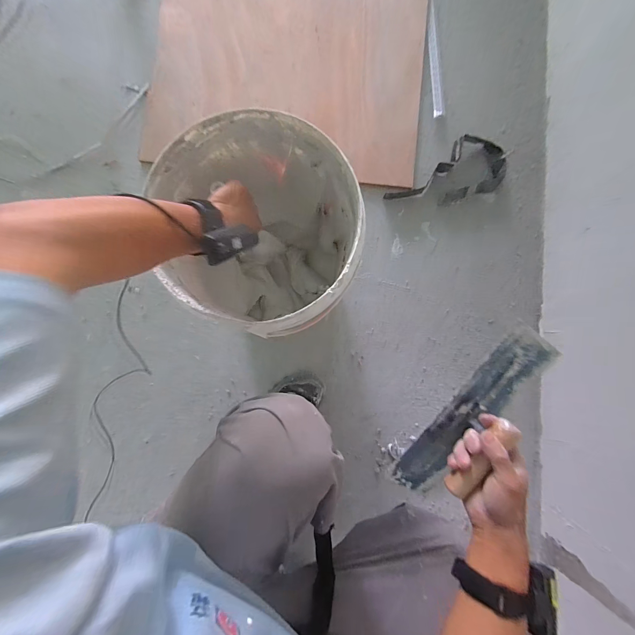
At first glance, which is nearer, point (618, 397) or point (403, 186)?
point (618, 397)

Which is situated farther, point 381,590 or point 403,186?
point 403,186

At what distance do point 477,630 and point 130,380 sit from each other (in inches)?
30.34

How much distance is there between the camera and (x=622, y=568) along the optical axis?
1.701 feet

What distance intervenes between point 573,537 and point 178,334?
96.4 centimetres

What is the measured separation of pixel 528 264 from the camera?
78.1cm

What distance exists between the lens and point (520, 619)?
1.077ft

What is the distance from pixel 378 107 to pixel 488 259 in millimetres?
492

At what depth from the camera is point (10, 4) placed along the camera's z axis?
80.9 centimetres

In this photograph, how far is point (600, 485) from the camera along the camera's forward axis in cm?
56.9

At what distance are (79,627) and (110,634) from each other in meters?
0.019

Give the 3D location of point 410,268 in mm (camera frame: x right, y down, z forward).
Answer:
(242, -128, 788)

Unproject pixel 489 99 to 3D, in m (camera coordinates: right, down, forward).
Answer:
(0.465, -0.588, 0.818)

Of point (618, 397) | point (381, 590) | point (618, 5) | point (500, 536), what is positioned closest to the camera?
point (500, 536)

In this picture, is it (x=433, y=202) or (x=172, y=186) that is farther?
(x=433, y=202)

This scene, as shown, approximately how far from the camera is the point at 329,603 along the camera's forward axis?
40.9 centimetres

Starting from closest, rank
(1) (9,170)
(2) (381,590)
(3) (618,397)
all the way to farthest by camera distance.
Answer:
(2) (381,590) < (3) (618,397) < (1) (9,170)

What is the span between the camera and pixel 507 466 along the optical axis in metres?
0.357

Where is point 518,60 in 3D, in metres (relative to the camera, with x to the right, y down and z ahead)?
(0.554, -0.707, 0.834)

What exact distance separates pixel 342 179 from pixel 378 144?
1.473 ft

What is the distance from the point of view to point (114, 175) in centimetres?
78.3

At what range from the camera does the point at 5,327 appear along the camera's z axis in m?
0.161

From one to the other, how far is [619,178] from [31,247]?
916 mm
